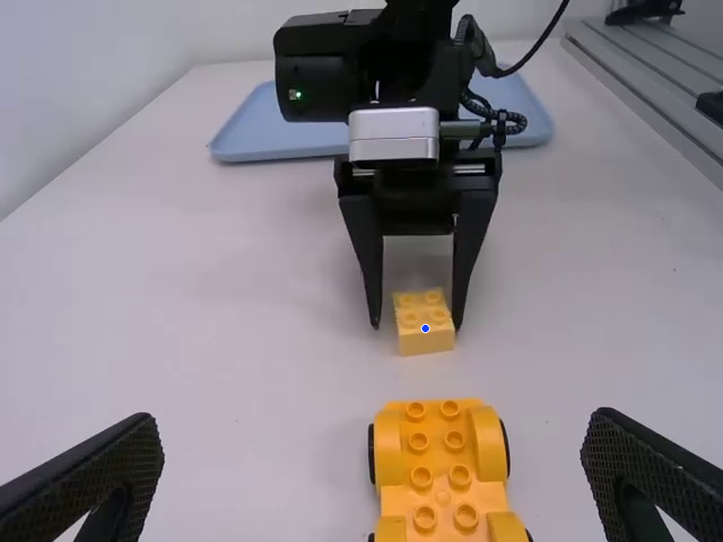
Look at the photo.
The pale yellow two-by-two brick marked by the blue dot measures 3.2 cm across.
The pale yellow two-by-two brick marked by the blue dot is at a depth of 25.5 cm.
